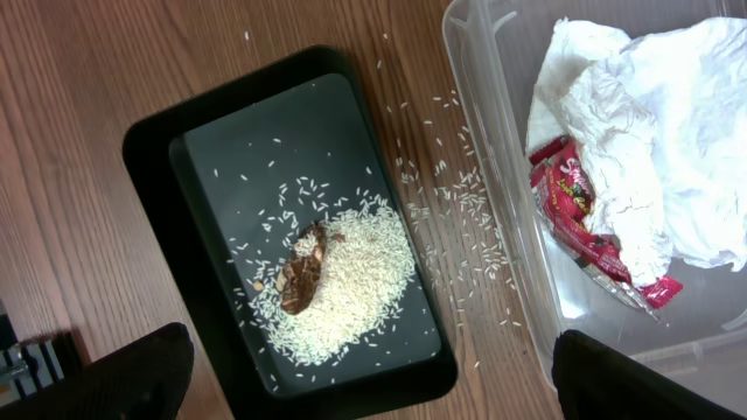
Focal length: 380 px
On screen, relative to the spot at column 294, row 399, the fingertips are higher.
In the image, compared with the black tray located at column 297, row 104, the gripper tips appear lower.
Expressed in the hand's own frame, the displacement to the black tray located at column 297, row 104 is 6.2 cm left, 1.6 cm up and 23.6 cm forward.
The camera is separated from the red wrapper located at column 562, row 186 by 27.0 cm.
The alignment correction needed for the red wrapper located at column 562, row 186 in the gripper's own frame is 13.4 cm right and 3.0 cm down.
